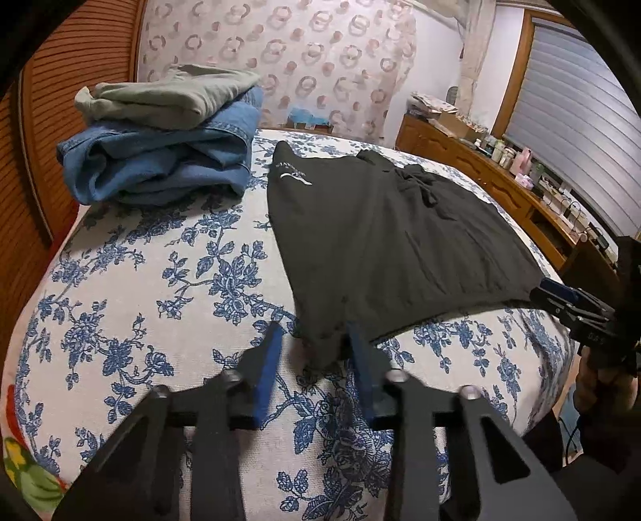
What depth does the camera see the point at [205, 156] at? 16.9 centimeters
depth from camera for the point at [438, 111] 147.9 centimeters
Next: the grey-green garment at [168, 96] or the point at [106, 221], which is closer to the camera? the grey-green garment at [168, 96]
